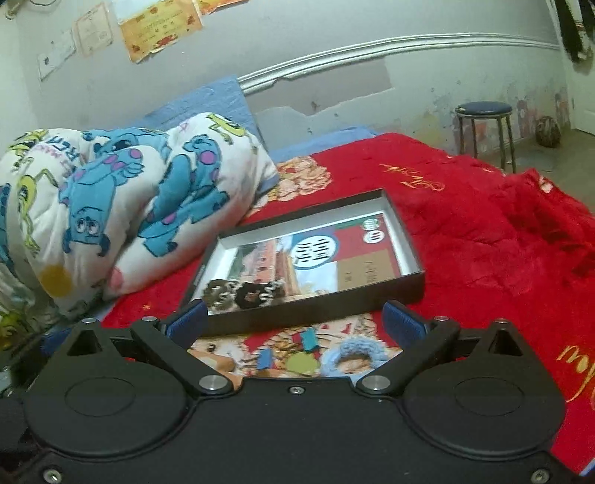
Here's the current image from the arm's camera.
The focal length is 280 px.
Q1. depth of the surface at (283, 223)
Use centimetres. A rough figure will do. Answer in a sentence.
A1. The depth of the surface at (283, 223) is 48 cm.

Q2. depth of the surface at (310, 196)
Use centimetres. A rough figure will do. Answer in a sentence.
A2. The depth of the surface at (310, 196) is 59 cm.

Q3. depth of the surface at (354, 83)
Use centimetres. A rough figure will do. Answer in a sentence.
A3. The depth of the surface at (354, 83) is 116 cm.

Q4. depth of the surface at (261, 40)
Use centimetres. A rough figure will do. Answer in a sentence.
A4. The depth of the surface at (261, 40) is 101 cm.

Q5. depth of the surface at (432, 69)
Use centimetres. A rough figure will do. Answer in a sentence.
A5. The depth of the surface at (432, 69) is 117 cm.

Q6. depth of the surface at (438, 60)
Use centimetres. A rough figure will do. Answer in a sentence.
A6. The depth of the surface at (438, 60) is 114 cm.

Q7. What's the length of the vector from the surface at (283, 223) to the surface at (438, 60) (centimetres)? A rough figure will do. Answer in a sentence.
A7. The direct distance between the surface at (283, 223) and the surface at (438, 60) works out to 139 cm.

